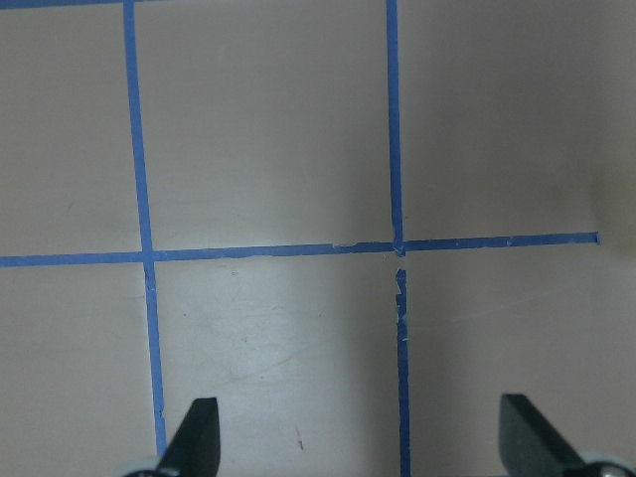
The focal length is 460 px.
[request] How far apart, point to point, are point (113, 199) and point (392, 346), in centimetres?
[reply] 30.0 cm
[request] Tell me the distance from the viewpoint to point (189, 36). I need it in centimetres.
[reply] 42.0 cm
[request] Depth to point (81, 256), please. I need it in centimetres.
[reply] 43.9 cm
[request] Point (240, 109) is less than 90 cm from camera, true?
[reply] yes
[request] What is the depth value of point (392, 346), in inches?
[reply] 17.6 in
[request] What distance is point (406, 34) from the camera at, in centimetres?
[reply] 42.0 cm
